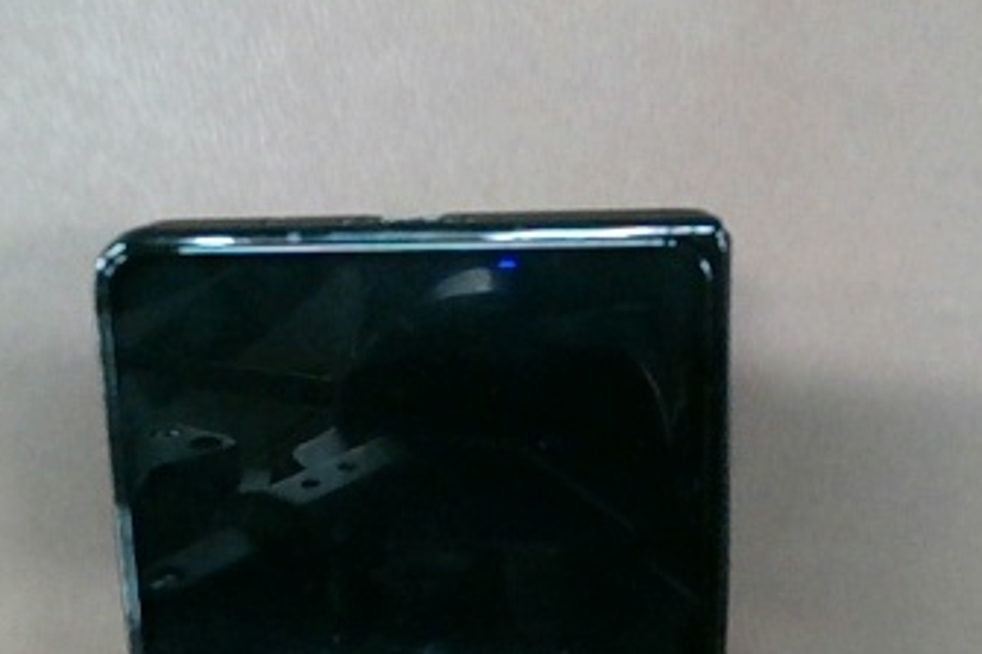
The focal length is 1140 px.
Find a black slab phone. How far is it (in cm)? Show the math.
Pixel: (420, 467)
Opposite edges: (127, 602), (722, 602)
Apparent size = 722 - 127 = 595 px
Physical size ≈ 6.7 cm
Distance from the camera = focal length · physical size / apparent size = 1140 · 6.7 / 595 = 12.8 cm
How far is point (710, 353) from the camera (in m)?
0.12
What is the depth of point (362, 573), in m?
0.13
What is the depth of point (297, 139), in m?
0.15
